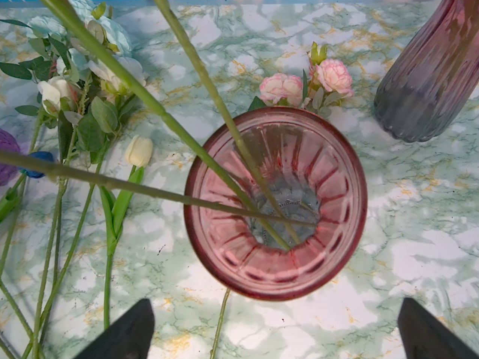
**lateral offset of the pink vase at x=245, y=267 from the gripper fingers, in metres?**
Left 0.013 meters.

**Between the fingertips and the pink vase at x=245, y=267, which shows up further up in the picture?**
The pink vase at x=245, y=267.

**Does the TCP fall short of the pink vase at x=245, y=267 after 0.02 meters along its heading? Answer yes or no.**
Yes.

